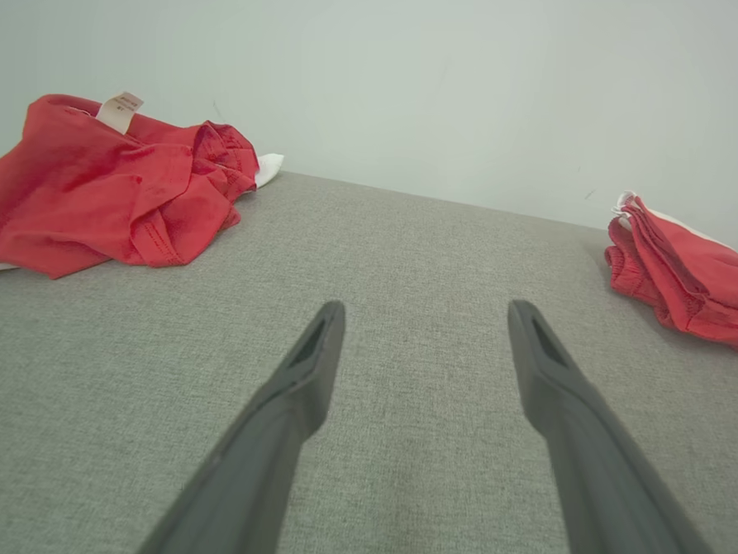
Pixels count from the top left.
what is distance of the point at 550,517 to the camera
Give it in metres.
Around 0.172 m.

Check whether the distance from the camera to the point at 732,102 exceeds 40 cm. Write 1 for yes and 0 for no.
1

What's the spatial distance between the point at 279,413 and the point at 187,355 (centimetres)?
Around 18.2 cm.

